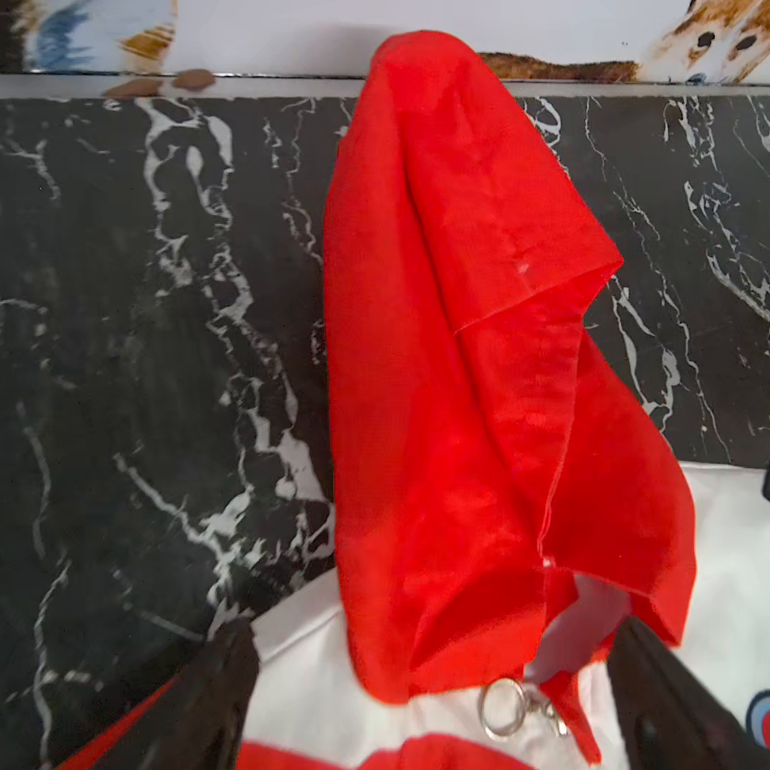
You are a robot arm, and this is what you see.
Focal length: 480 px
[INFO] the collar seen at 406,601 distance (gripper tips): 8.6 cm
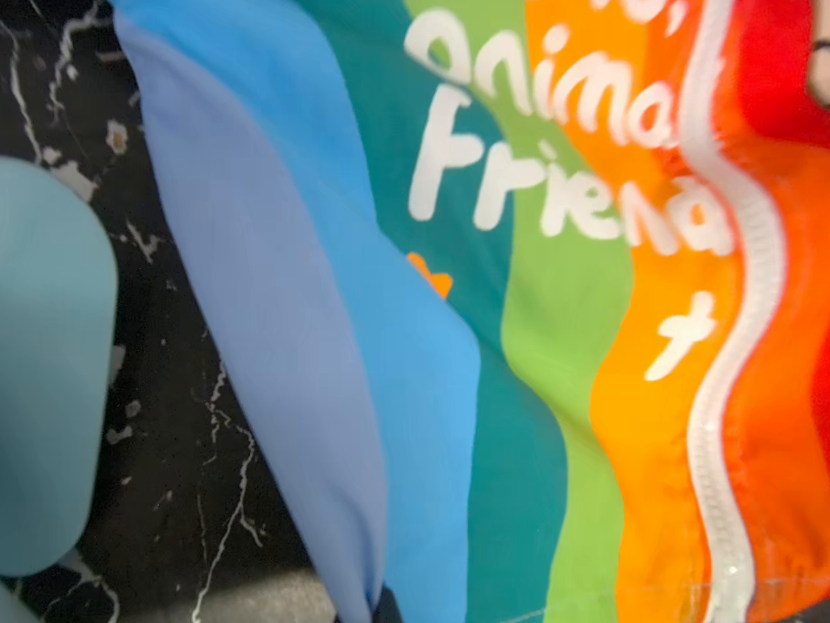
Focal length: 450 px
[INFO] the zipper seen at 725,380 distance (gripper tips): 14.5 cm
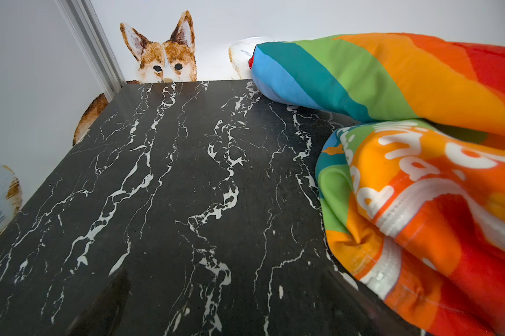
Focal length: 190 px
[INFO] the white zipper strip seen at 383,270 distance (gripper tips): 13.0 cm
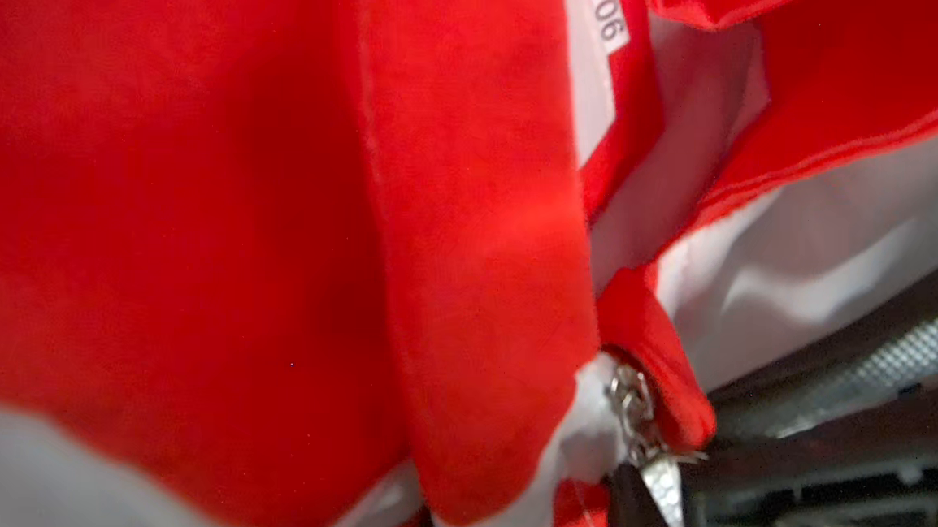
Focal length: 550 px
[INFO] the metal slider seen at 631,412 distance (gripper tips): 2.1 cm
